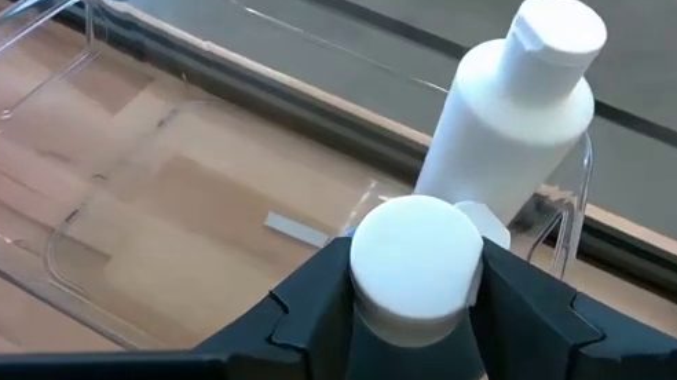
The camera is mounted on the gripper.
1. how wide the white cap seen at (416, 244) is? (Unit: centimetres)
2.6 cm
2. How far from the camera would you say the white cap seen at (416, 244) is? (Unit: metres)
0.093 m
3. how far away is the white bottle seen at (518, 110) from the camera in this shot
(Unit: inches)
5.6 in
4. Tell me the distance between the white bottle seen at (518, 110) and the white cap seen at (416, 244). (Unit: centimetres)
7.2 cm
